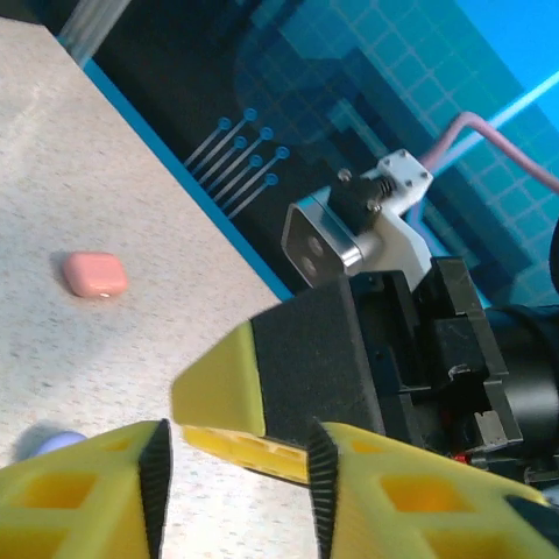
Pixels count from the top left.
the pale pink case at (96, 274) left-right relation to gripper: Left
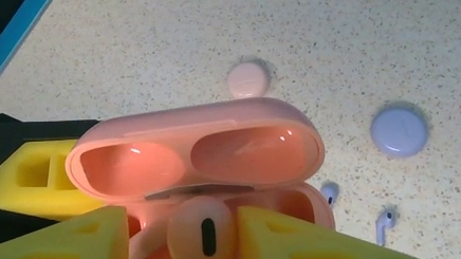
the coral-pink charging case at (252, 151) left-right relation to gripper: Right
